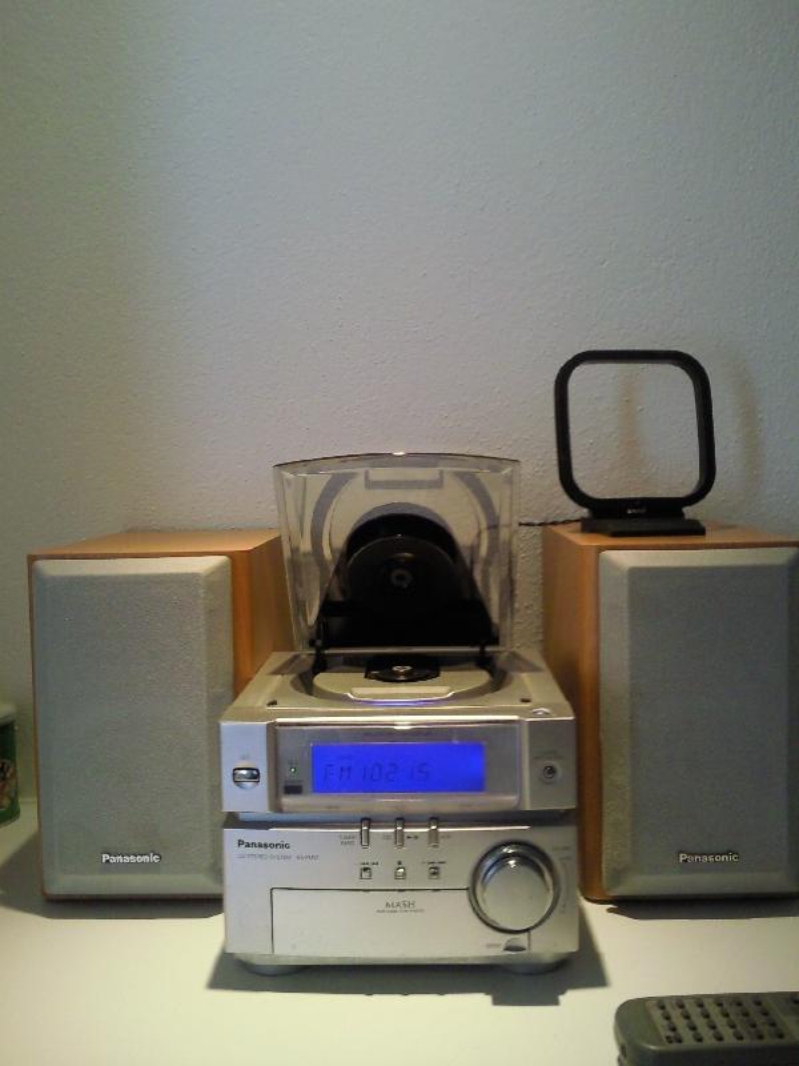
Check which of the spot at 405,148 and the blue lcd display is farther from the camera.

spot at 405,148

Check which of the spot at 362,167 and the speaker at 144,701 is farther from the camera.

spot at 362,167

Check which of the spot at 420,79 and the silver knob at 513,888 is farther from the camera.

spot at 420,79

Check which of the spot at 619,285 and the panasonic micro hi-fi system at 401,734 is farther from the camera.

spot at 619,285

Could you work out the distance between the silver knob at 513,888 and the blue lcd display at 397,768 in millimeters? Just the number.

78

